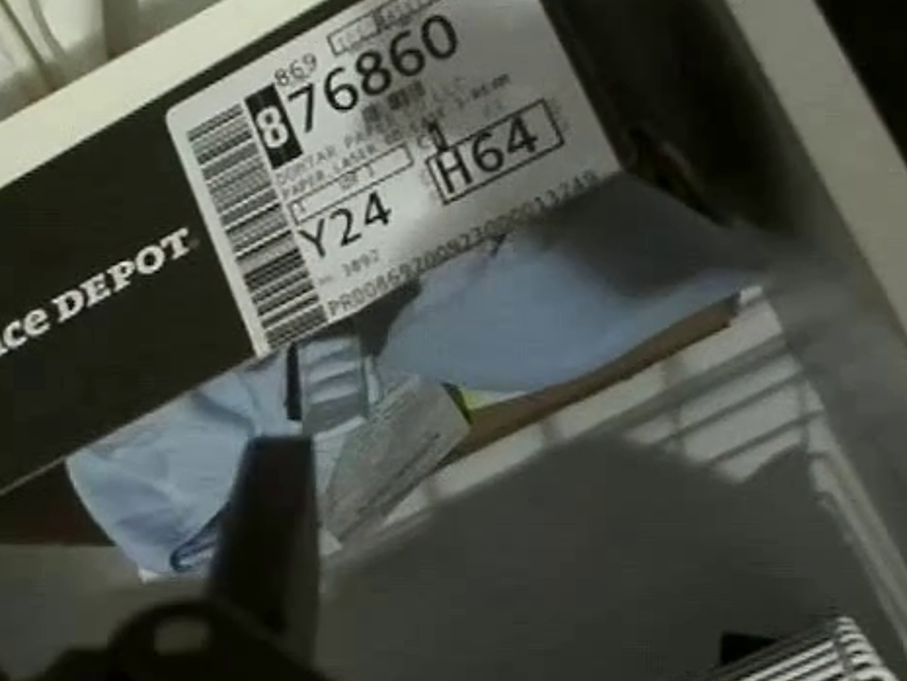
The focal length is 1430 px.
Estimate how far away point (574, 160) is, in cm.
34.2
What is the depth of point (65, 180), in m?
0.387
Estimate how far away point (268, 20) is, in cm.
37.9
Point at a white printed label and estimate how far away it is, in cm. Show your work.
Position in the image: (406, 129)
Edge pixels: (211, 232), (563, 46)
Apparent span = √((563 − 211)² + (232 − 46)²) = 398 px
True span ≈ 10.1 cm
Depth = focal length × true span ÷ apparent span = 1430 × 10.1 ÷ 398 = 36.3 cm
